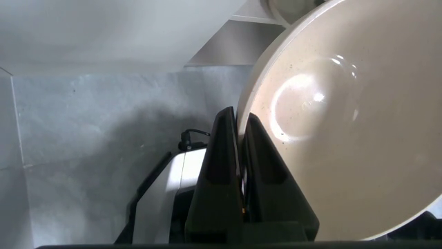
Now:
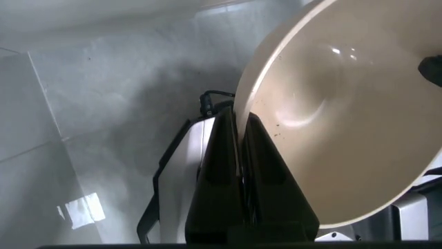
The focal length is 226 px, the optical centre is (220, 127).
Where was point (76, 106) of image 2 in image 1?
[49, 133]
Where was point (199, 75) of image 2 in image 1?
[173, 118]
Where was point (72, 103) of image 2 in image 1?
[45, 130]
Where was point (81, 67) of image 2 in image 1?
[65, 97]
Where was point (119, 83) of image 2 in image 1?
[98, 116]
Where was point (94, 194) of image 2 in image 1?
[45, 231]
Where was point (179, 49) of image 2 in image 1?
[159, 94]
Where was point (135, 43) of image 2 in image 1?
[121, 84]
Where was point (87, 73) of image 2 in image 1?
[69, 104]
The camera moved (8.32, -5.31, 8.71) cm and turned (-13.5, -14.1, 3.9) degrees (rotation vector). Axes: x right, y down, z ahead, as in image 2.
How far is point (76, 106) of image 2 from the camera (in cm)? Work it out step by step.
Same point in image 1: (49, 133)
Lens distortion: small
Without the rotation = (49, 133) rotated by (13.5, 14.1, -3.9) degrees = (121, 90)
Shift in x = 121 − 76 = 45 px
Pixels from centre = 121 − 220 = -99 px
Depth = (focal length × move right − pixels from centre × move ahead) ÷ shift = (226 × 8.32 − (-99) × 8.71) ÷ 45 = (1880.32 − (-862.29)) ÷ 45 = 2742.61 ÷ 45 = 60.9 cm
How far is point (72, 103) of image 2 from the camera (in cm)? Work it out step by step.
Same point in image 1: (45, 130)
Lens distortion: small
Without the rotation = (45, 130) rotated by (13.5, 14.1, -3.9) degrees = (118, 88)
Shift in x = 118 − 72 = 46 px
Pixels from centre = 118 − 220 = -102 px
Depth = (focal length × move right − pixels from centre × move ahead) ÷ shift = (226 × 8.32 − (-102) × 8.71) ÷ 46 = (1880.32 − (-888.42)) ÷ 46 = 2768.74 ÷ 46 = 60.2 cm
